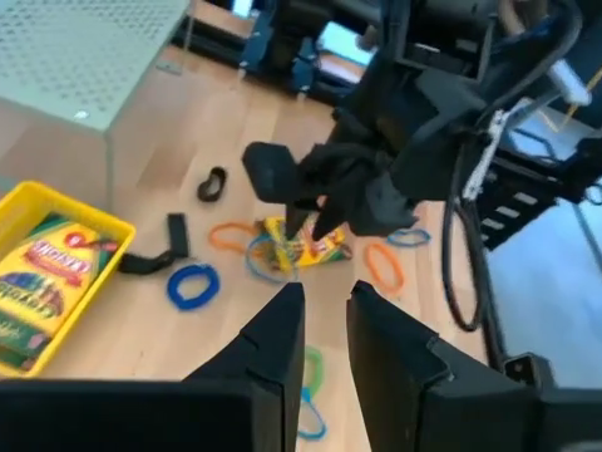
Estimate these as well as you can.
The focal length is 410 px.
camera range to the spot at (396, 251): 0.54 m
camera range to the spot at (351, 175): 0.33 m
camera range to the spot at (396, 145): 0.28 m
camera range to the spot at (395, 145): 0.29 m
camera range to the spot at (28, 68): 0.33 m
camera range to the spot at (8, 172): 0.40 m
